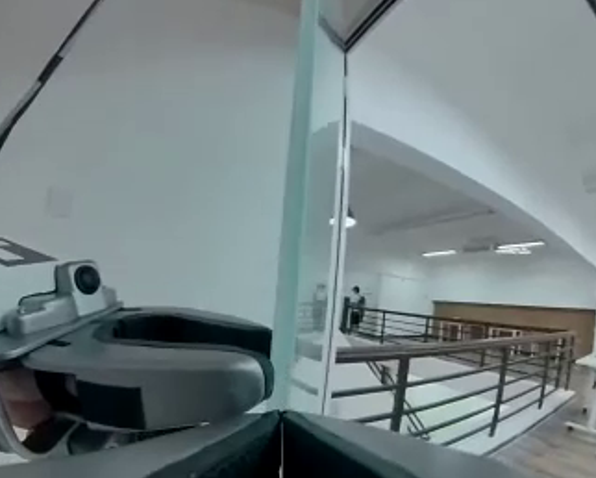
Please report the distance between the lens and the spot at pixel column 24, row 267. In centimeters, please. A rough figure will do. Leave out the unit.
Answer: 10
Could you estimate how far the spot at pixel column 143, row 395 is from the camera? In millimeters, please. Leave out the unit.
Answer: 81
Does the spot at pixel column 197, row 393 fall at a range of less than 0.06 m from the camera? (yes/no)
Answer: No
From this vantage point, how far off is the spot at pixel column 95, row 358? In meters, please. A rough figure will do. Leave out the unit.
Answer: 0.08
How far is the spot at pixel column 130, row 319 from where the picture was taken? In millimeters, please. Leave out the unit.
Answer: 132
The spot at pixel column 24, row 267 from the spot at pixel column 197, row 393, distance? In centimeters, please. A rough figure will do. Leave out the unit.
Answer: 11
